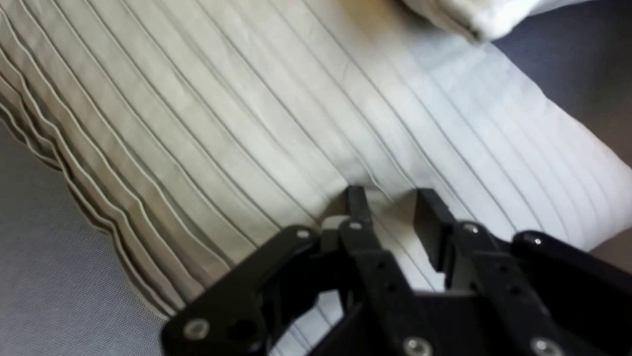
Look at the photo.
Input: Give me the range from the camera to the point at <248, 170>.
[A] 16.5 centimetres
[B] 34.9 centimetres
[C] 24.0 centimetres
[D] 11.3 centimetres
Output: A
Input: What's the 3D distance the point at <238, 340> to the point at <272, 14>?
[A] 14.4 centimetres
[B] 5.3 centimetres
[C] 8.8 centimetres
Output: A
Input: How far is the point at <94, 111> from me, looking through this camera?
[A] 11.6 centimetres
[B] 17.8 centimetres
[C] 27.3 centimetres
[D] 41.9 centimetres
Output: B
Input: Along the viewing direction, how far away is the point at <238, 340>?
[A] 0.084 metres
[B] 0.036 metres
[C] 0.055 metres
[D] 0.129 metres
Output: A
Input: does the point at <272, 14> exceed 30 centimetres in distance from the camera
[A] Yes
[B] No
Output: B
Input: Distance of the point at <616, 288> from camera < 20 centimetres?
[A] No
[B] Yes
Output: B
